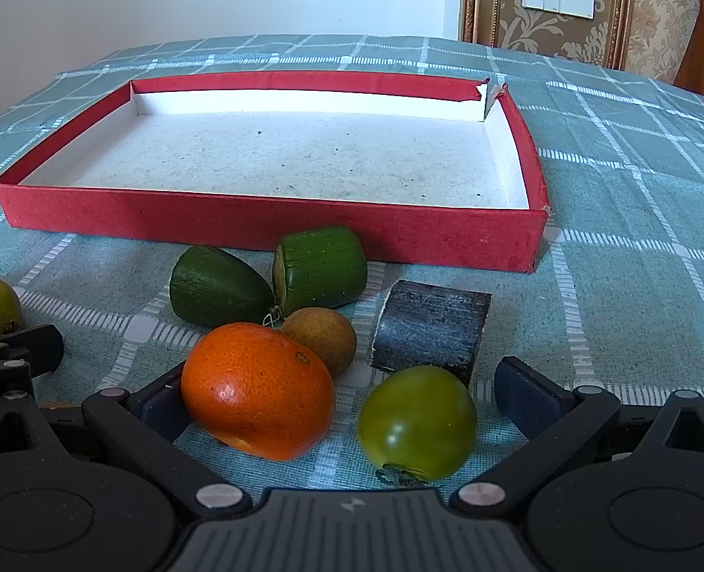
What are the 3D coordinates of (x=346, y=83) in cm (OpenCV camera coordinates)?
(-0.5, -15.8, 32.6)

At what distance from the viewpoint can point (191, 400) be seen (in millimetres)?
108

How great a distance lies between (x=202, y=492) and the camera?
0.193 ft

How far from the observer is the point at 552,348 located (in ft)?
0.541

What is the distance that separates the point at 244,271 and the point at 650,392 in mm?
168

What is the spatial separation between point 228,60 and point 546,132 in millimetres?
392

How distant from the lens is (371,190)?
254 mm

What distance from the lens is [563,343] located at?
16.6cm

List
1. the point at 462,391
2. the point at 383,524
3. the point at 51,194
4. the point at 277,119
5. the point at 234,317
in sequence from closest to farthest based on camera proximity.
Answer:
the point at 383,524
the point at 462,391
the point at 234,317
the point at 51,194
the point at 277,119

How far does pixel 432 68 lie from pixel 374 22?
1.488 ft

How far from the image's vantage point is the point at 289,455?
111 mm

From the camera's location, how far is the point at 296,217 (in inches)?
7.38

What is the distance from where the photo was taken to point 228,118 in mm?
331

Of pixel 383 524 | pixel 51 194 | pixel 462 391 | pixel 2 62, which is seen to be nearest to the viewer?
pixel 383 524

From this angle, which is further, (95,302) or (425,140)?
(425,140)

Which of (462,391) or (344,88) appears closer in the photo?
(462,391)

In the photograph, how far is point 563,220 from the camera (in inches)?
9.16

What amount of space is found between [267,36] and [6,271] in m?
0.566

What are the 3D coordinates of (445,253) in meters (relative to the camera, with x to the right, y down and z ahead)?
(0.041, -0.014, 0.194)

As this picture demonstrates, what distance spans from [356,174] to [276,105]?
0.122 meters

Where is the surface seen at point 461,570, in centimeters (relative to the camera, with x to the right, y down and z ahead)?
(1.3, 3.4, 4.4)

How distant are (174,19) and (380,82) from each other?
0.693 m

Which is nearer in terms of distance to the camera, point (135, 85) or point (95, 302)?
point (95, 302)
